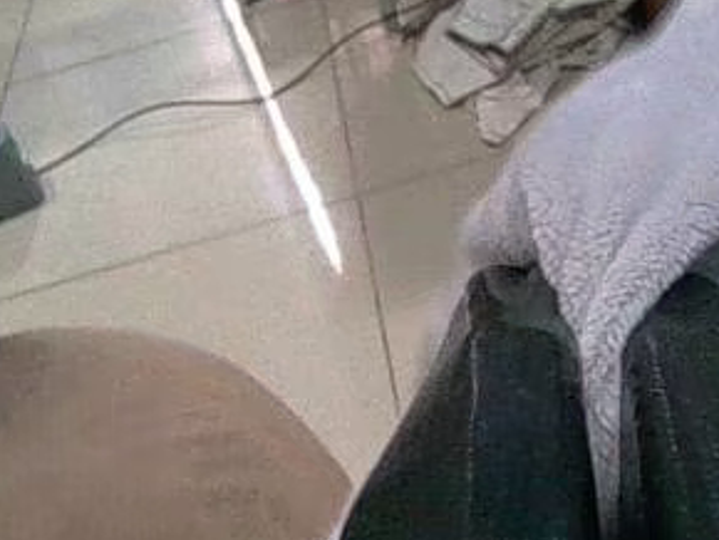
(1) At what distance from the camera does pixel (68, 387) appear (centimetres)? Return JSON.
Solution: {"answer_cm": 64.0}
(2) How far is pixel (549, 246) from me, looking through this camera (centimetres)? Return JSON.
Solution: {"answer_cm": 9.0}
(3) What's the camera depth reading for pixel (145, 516) (centimetres)? Return JSON.
Solution: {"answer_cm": 53.1}
(4) From where the camera stands, is pixel (601, 454) or pixel (137, 489) closer? Return JSON.
Solution: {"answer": "pixel (601, 454)"}
(5) Given pixel (544, 318) and pixel (276, 469), return the one farther from the camera. Return JSON.
Solution: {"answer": "pixel (276, 469)"}
(6) Give an estimate of the distance between pixel (68, 387) and pixel (544, 318). Use centimetres. Return JSON.
Solution: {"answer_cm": 59.4}
(7) How far does pixel (276, 469) sit from pixel (601, 454) (centimetres)? Return JSON.
Solution: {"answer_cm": 49.1}
